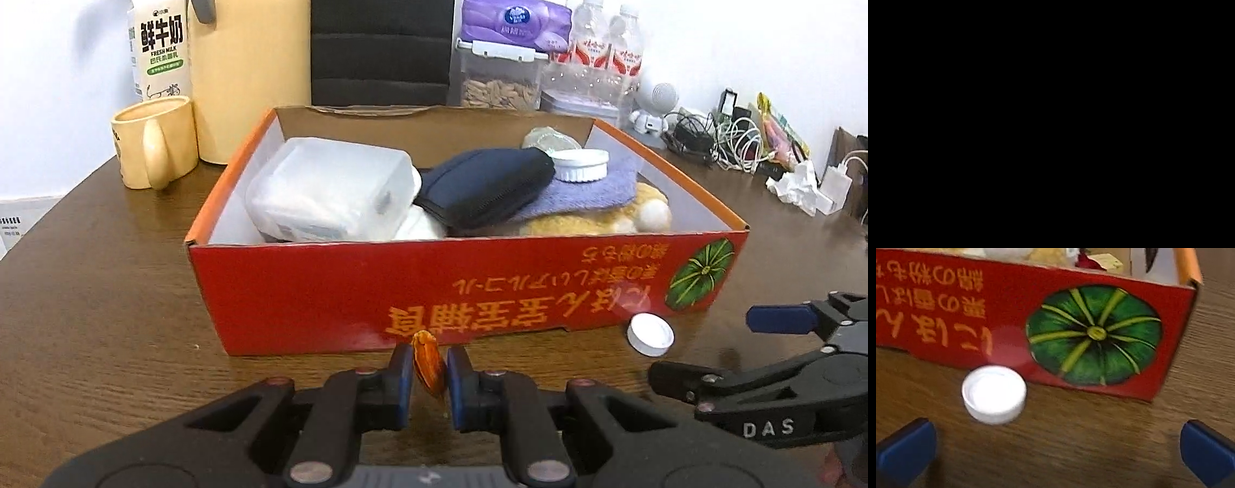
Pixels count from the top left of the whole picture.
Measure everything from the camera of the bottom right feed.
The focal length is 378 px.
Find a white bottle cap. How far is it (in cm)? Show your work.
Pixel: (994, 394)
Edges: (962, 395), (1026, 395)
Size in the image = 1026 − 962 = 64 px
Actual size ≈ 3.1 cm
Distance from the camera = focal length × actual size / size in the image = 378 × 3.1 / 64 = 18.3 cm
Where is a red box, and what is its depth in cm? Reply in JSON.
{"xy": [937, 317], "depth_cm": 17.2}
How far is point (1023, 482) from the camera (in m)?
0.15
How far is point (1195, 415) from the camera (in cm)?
18.4
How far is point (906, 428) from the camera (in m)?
0.12
